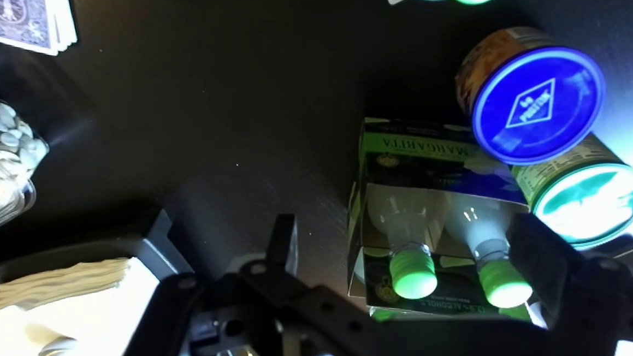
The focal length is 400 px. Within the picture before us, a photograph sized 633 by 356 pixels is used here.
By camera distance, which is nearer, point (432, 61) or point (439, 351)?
point (439, 351)

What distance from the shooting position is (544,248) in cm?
13.2

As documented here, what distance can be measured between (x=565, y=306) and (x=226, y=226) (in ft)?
1.27

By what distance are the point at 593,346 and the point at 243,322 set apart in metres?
0.09

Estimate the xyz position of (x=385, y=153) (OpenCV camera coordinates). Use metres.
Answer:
(0.051, -0.018, 0.296)

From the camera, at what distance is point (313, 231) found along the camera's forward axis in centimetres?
44.3

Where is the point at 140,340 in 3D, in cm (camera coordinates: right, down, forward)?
(-3.8, 3.6, 8.9)

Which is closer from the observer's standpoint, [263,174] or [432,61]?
[432,61]

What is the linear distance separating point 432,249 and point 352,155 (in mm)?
147

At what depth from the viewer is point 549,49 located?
10.02 inches

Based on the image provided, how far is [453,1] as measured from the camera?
1.046 feet

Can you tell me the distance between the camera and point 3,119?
354mm

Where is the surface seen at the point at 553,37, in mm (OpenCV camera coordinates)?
(188, -111, 312)

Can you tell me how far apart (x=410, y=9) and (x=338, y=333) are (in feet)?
0.99

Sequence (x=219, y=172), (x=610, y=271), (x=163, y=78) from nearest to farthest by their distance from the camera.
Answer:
(x=610, y=271), (x=163, y=78), (x=219, y=172)

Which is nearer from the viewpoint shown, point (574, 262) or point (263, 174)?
point (574, 262)

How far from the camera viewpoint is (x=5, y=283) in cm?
43.7

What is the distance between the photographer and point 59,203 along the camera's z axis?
1.416 feet

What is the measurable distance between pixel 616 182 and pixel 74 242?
49.5cm

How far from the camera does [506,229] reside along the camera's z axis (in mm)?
267

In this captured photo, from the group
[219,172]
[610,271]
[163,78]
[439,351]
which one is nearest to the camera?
[439,351]

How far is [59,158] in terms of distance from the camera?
15.78 inches

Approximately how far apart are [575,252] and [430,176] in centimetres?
15.5
